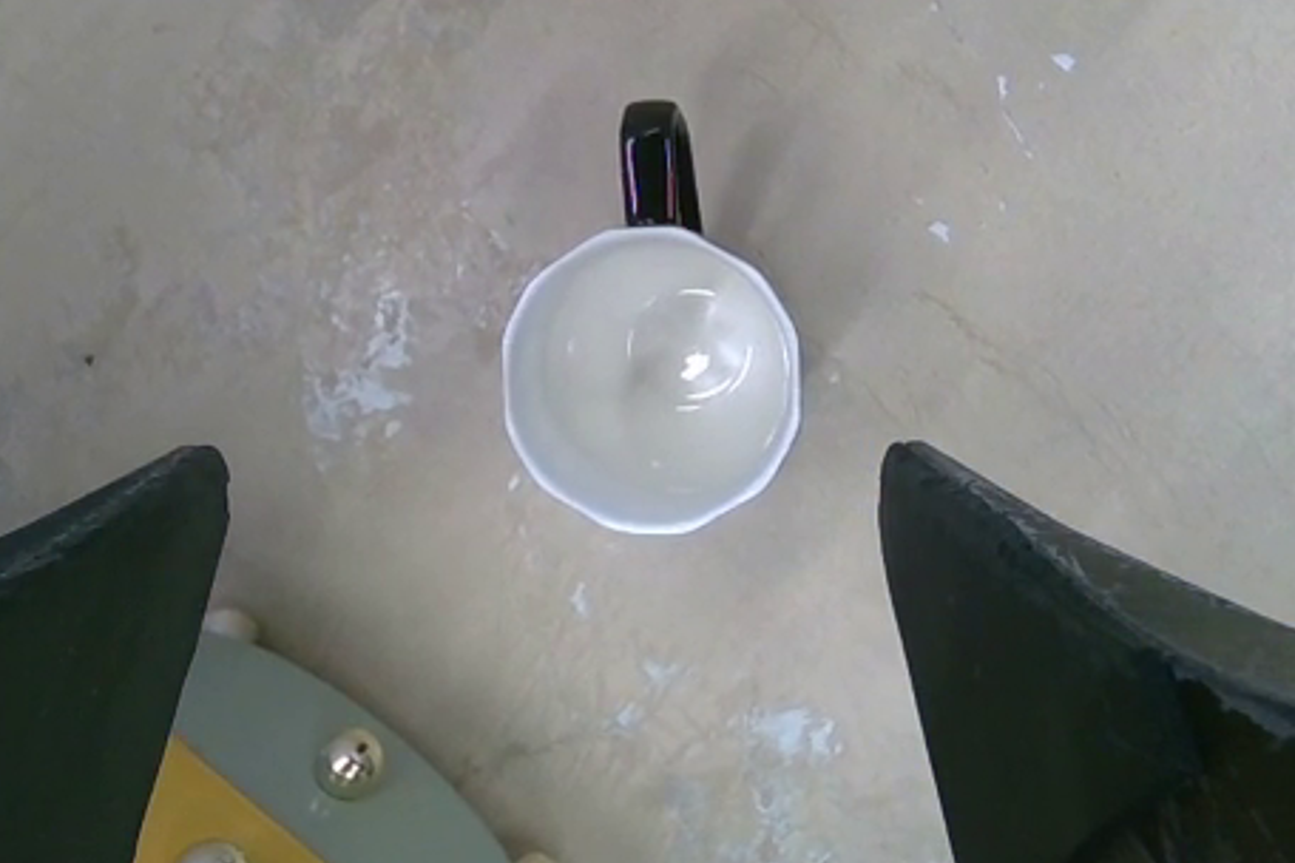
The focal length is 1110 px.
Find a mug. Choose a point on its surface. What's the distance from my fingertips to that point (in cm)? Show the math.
Where the fingertips would meet: pixel (549, 471), depth ≈ 14.8 cm
Mug: pixel (648, 347), depth ≈ 40.5 cm
Forward = object depth − fingertip depth = 40.5 − 14.8 = 25.7 cm
Right of the fingertips ≈ 2.2 cm
Down from the fingertips ≈ -0.2 cm
Straight-line distance = √(forward² + right² + down²) = √(25.7² + 2.2² + (-0.2)²) = 25.8 cm
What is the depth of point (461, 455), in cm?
43.0
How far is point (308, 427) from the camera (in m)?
0.441
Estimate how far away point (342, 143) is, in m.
0.433
